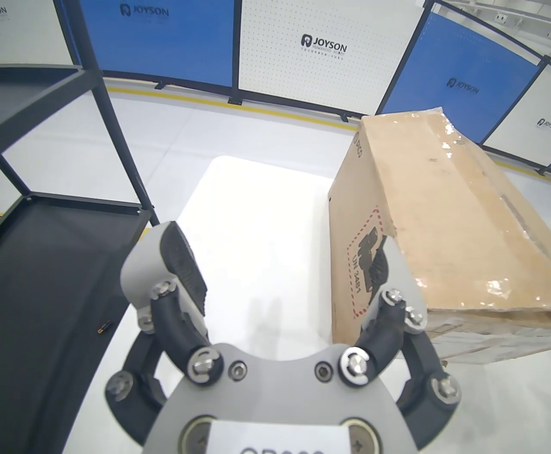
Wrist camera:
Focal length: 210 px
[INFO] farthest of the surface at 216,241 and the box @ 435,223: The surface at 216,241.
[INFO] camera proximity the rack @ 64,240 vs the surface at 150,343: The surface at 150,343.
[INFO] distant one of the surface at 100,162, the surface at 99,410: The surface at 100,162.
